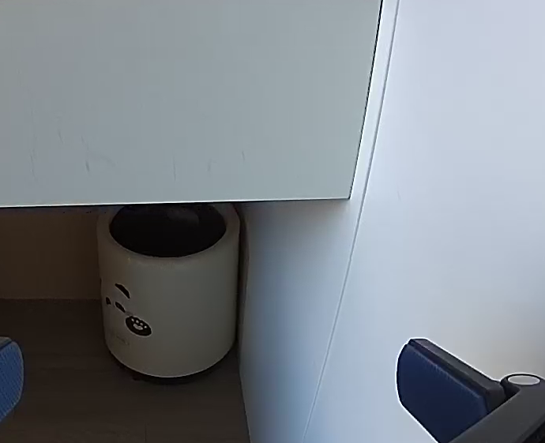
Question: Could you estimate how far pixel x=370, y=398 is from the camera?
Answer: 0.423m.

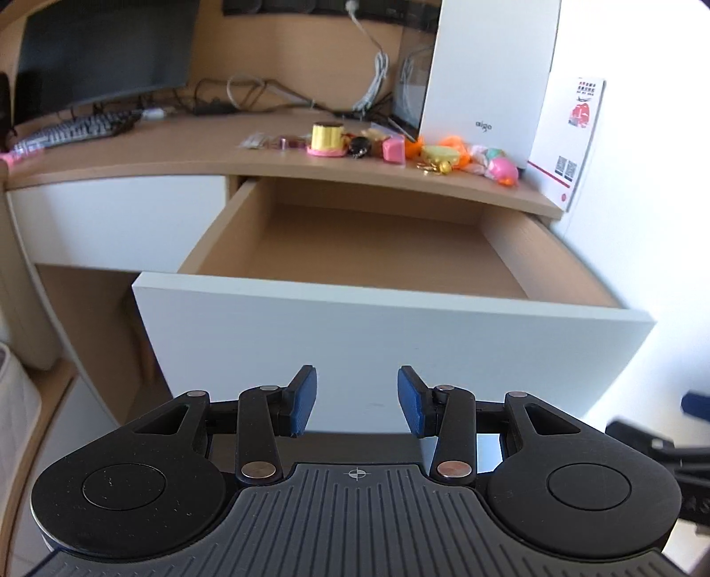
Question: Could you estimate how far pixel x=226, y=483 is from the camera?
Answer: 0.055m.

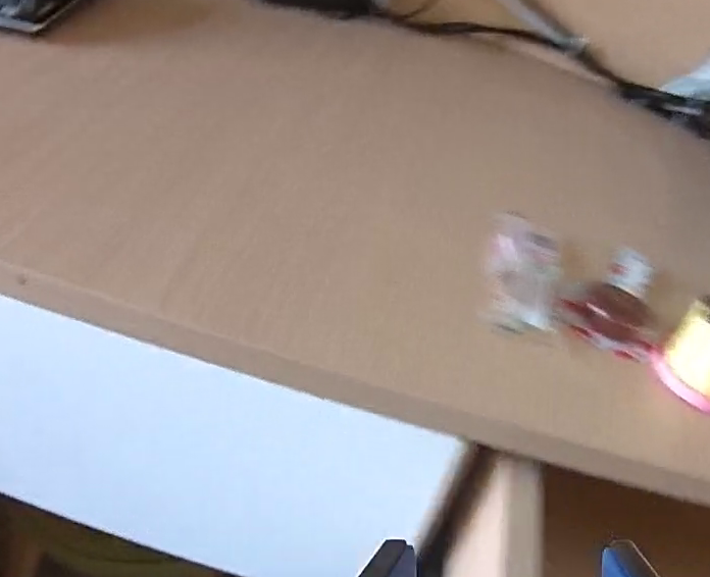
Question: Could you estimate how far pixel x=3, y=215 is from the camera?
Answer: 0.357m.

